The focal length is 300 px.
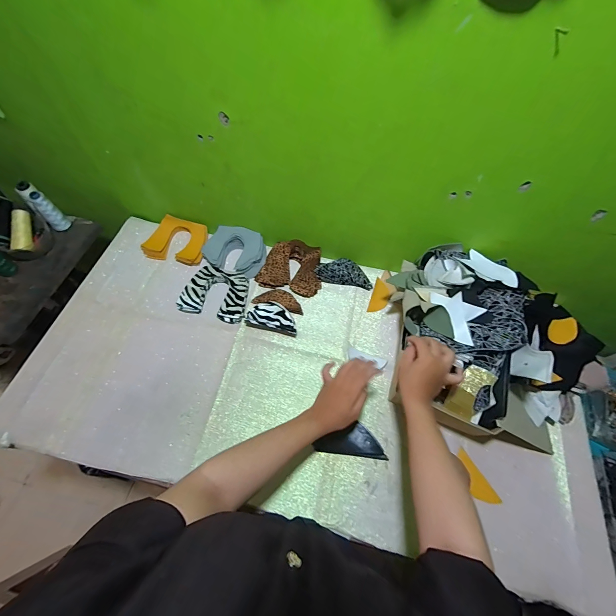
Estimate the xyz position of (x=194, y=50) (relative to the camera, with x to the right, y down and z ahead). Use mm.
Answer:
(-179, -407, 479)

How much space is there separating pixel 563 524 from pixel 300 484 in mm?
479

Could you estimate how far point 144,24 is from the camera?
467mm

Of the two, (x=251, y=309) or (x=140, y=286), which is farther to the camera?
(x=140, y=286)

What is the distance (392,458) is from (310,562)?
37.4 centimetres

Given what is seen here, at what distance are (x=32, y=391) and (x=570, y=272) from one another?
1175 mm

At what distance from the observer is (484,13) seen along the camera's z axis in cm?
36.7

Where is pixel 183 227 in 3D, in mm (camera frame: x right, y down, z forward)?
(-352, -227, 857)

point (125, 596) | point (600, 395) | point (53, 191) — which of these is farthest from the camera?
point (53, 191)

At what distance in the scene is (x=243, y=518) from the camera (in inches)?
12.00

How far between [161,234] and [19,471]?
1083 mm

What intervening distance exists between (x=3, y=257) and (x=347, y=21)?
906mm

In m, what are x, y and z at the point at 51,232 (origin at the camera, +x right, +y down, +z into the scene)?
(-0.699, -0.206, 0.826)

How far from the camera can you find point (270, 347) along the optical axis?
70.5 cm

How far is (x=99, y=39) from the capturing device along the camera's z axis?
20.16 inches

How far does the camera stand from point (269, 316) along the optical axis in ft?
2.267

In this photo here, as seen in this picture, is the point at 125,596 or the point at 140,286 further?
the point at 140,286

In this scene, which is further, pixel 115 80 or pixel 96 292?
pixel 96 292

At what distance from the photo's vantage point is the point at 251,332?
72.0 cm

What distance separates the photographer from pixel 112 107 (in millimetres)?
619

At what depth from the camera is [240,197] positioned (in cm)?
73.9

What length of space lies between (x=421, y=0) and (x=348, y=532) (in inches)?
31.22

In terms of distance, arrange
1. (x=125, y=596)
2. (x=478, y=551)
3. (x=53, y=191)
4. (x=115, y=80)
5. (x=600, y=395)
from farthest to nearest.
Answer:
1. (x=53, y=191)
2. (x=600, y=395)
3. (x=115, y=80)
4. (x=478, y=551)
5. (x=125, y=596)
